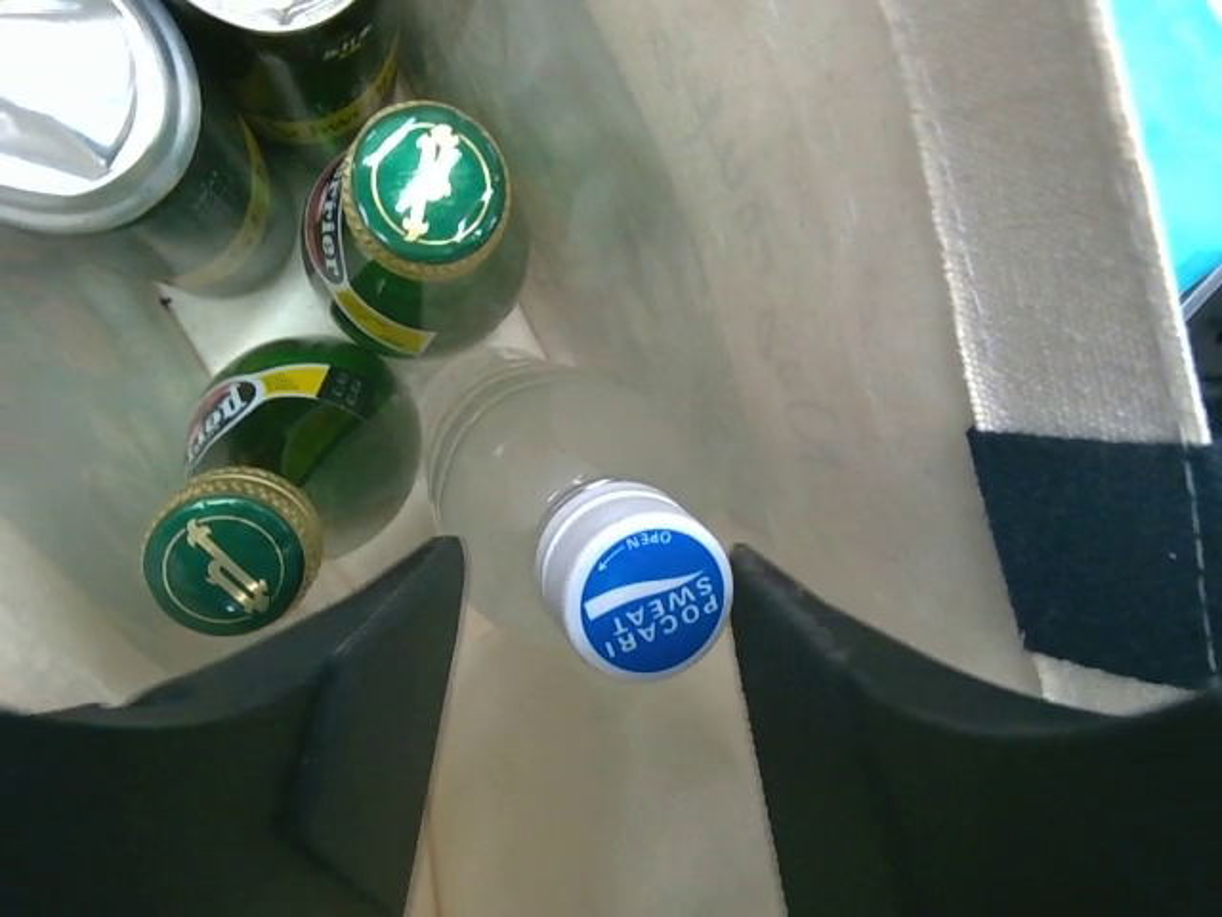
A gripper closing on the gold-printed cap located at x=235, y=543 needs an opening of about 1 in.
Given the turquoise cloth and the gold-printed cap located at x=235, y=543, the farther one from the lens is the turquoise cloth.
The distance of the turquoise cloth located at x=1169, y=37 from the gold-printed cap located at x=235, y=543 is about 17 in.
